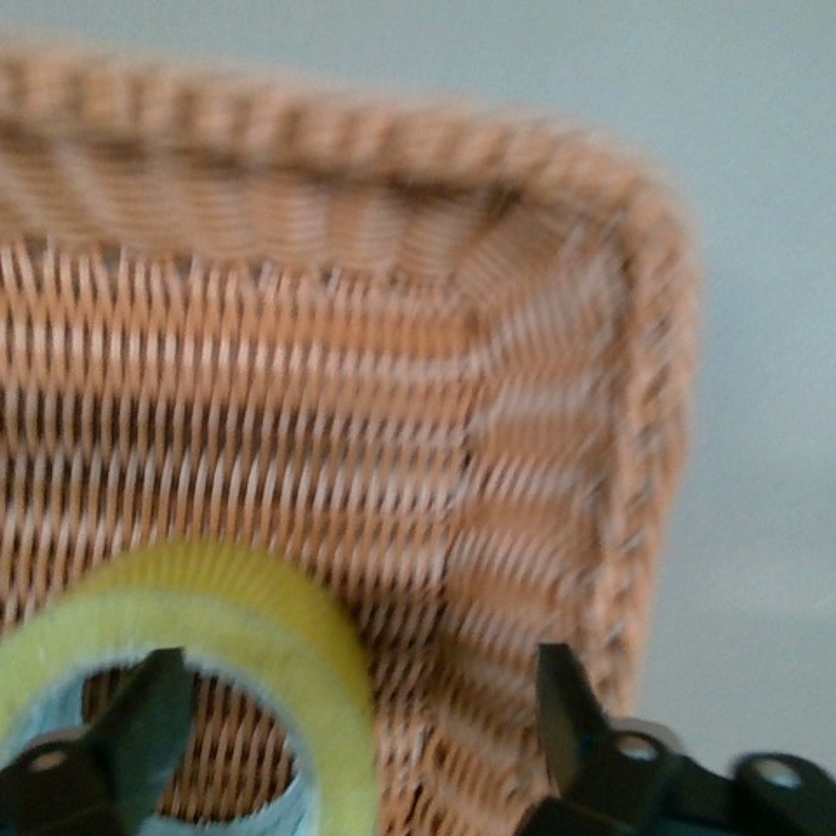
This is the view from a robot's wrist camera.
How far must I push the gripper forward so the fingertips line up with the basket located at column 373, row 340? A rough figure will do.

Around 2 in to go.

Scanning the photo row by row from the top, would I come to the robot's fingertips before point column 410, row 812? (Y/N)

Y.

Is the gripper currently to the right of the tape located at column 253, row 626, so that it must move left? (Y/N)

Y

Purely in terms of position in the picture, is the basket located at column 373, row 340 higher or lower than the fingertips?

The basket located at column 373, row 340 is higher in the picture.

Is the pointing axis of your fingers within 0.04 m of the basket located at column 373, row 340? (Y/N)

N

